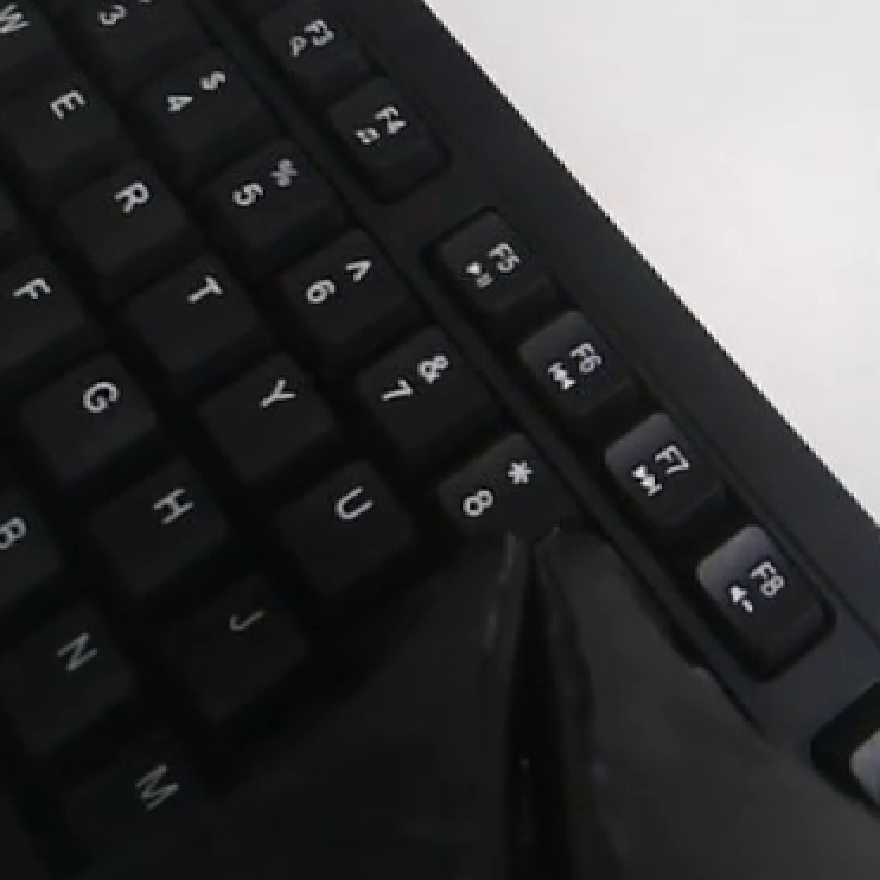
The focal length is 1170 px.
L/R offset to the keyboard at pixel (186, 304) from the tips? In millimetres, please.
47 mm left

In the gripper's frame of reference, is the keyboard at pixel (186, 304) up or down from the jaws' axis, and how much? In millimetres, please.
23 mm up

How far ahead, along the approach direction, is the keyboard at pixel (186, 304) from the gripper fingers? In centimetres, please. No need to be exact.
approx. 5 cm

